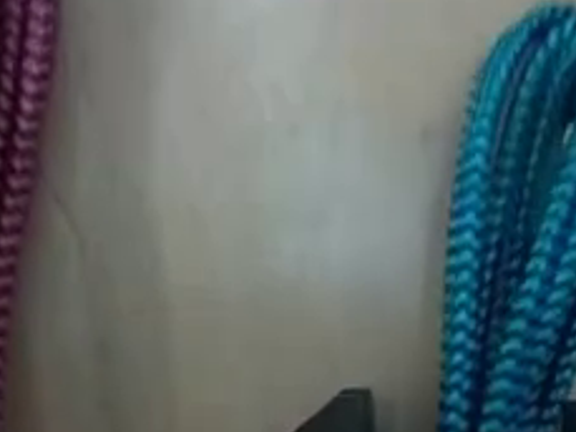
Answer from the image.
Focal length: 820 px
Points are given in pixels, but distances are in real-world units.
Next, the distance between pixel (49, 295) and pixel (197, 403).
0.02 meters
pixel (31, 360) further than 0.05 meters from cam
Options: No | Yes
Yes
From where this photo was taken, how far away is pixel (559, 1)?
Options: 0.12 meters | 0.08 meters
0.12 meters
